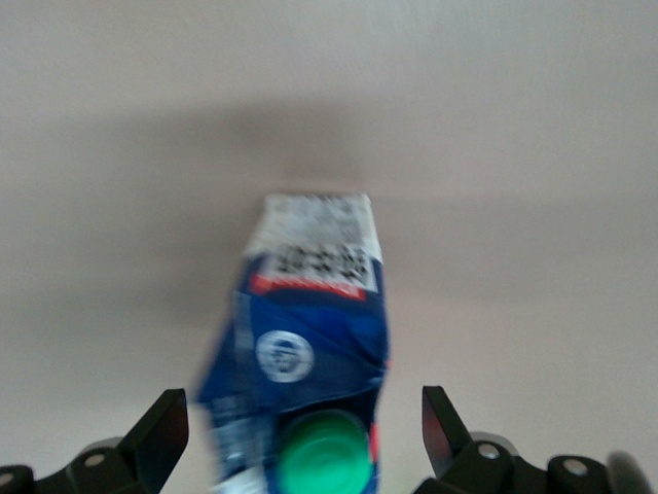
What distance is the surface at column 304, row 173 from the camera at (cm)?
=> 29.2 cm
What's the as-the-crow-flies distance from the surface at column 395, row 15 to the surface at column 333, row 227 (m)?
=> 0.141 m
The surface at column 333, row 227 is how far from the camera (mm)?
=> 243 mm
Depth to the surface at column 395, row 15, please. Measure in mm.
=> 250 mm
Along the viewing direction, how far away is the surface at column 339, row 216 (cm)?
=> 26.2 cm
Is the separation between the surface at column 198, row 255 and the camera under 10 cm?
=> no
